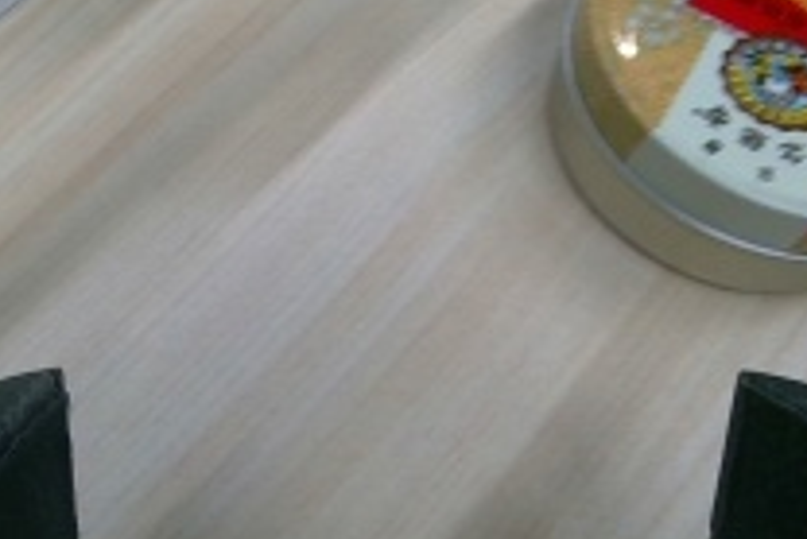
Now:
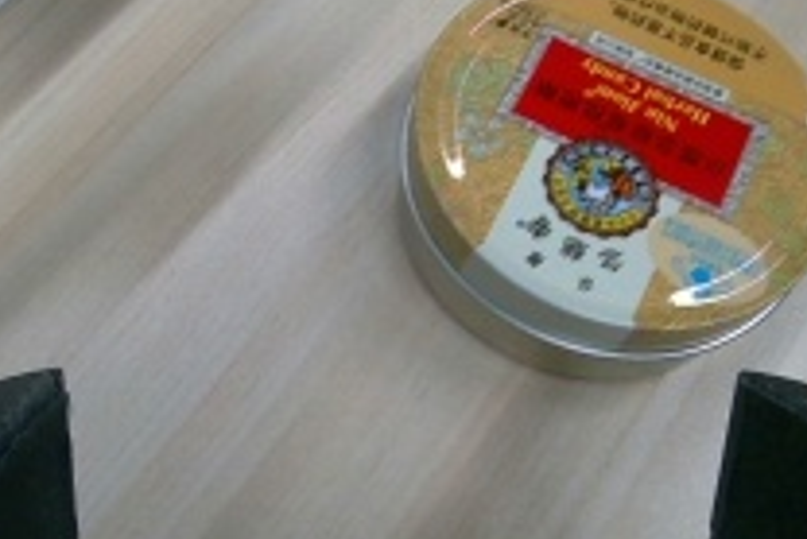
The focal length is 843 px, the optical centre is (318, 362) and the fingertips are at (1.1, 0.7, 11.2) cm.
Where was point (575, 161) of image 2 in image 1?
[752, 56]
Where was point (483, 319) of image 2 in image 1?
[643, 218]
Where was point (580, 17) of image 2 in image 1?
out of view
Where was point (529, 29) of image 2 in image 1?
out of view
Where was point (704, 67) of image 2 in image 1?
out of view
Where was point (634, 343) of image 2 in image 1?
out of view
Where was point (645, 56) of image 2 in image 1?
out of view
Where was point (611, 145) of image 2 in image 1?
[790, 42]
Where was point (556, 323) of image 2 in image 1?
[731, 215]
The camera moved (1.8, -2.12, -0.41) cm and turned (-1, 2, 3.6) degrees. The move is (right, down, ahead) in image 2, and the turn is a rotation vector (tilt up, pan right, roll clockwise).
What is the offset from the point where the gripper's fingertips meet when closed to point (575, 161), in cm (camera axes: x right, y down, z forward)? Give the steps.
Same point in image 1: (752, 56)
Lens distortion: small
Without the rotation = (752, 56) rotated by (1, -2, -3.6) degrees = (698, 19)
Parallax in y = 19 - 161 = -142 px
Pixels from centre = 19 - 362 = -343 px
Depth = (focal length × move down - pixels from centre × move ahead) / parallax = (843 × (-2.12) - (-343) × (-0.41)) / (-142) = (-1787.16 - 140.63) / (-142) = -1927.79 / (-142) = 13.6 cm
Right of the camera = (x - centre x) × depth / focal length = (575 - 318) × 13.6 / 843 = 4.1 cm
Down from the camera = (y - centre y) × depth / focal length = (161 - 362) × 13.6 / 843 = -3.2 cm
Offset = (right, down, depth) - fingertips = (4.1, -3.2, 13.6) - (1.1, 0.7, 11.2) = (3.0, -3.9, 2.4) cm
If I closed now, would that point be between the fingertips? no
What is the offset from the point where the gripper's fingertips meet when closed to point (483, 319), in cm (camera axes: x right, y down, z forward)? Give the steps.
Same point in image 1: (643, 218)
Lens distortion: small
Without the rotation = (643, 218) rotated by (1, -2, -3.6) degrees = (601, 186)
Parallax in y = 186 - 319 = -133 px
Pixels from centre = 186 - 362 = -176 px
Depth = (focal length × move down - pixels from centre × move ahead) / parallax = (843 × (-2.12) - (-176) × (-0.41)) / (-133) = (-1787.16 - 72.16) / (-133) = -1859.32 / (-133) = 14.0 cm
Right of the camera = (x - centre x) × depth / focal length = (483 - 318) × 14.0 / 843 = 2.7 cm
Down from the camera = (y - centre y) × depth / focal length = (319 - 362) × 14.0 / 843 = -0.7 cm
Offset = (right, down, depth) - fingertips = (2.7, -0.7, 14.0) - (1.1, 0.7, 11.2) = (1.6, -1.4, 2.8) cm
If I closed now, would that point be between the fingertips? no
